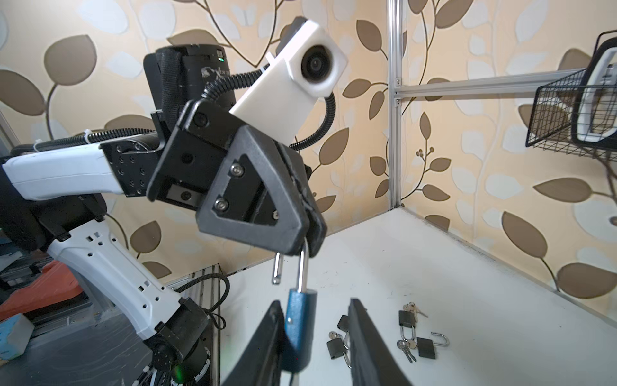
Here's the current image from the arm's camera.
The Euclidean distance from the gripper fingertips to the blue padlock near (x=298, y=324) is 0.7 inches.
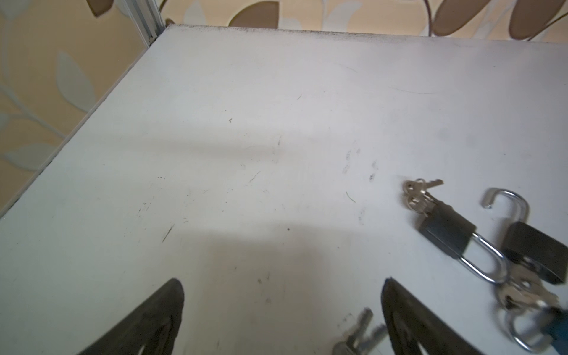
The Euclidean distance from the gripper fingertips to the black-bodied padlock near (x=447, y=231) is 5.3 inches.
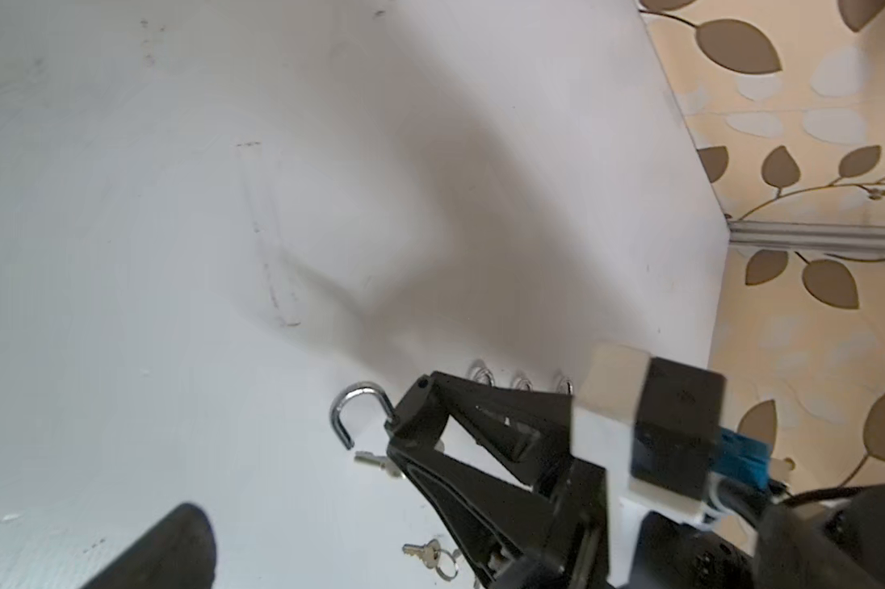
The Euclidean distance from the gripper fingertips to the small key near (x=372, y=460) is 10.0 inches.
